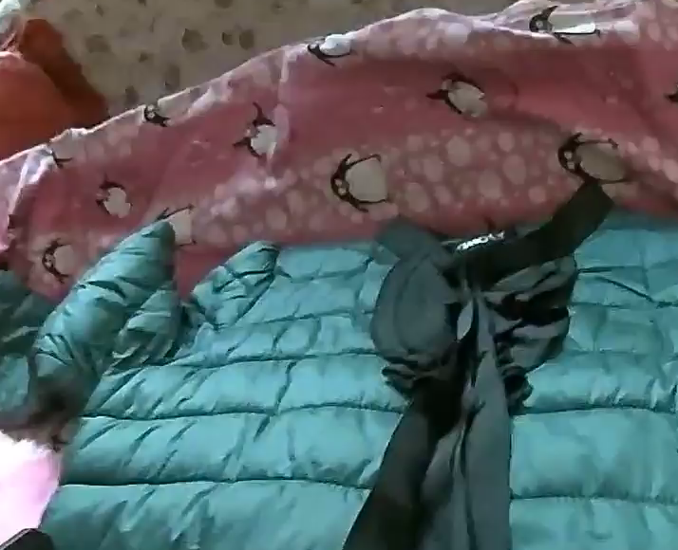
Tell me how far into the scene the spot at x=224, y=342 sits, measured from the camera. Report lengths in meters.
0.369 meters

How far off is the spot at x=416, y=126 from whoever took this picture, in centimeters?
47.6 centimeters

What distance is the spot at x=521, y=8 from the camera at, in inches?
16.6 inches

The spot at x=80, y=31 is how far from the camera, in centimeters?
64.2 centimeters

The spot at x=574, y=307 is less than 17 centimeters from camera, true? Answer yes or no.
no

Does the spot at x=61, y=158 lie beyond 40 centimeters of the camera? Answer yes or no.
yes

